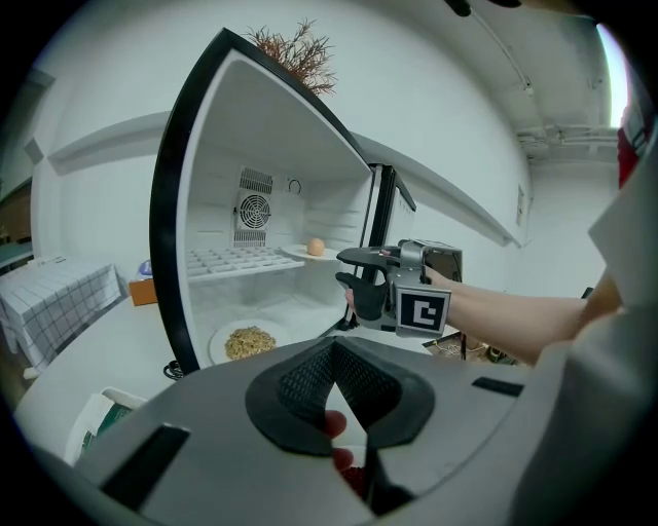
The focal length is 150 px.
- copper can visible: 0
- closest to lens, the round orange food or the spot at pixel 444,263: the spot at pixel 444,263
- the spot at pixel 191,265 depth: 17.3 centimetres
